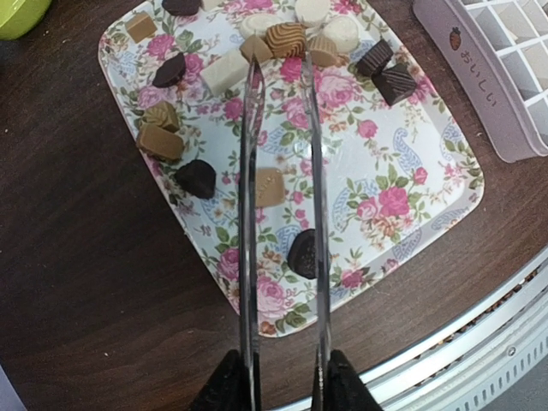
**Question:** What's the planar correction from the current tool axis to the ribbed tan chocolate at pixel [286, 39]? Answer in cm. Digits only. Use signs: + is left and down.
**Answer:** [-0.1, -12.5]

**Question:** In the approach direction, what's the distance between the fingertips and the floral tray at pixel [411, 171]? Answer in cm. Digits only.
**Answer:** 13.5

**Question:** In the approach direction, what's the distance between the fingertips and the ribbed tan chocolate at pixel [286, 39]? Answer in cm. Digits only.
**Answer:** 14.9

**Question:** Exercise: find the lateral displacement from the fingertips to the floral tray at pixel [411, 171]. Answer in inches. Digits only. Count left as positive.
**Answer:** -3.8

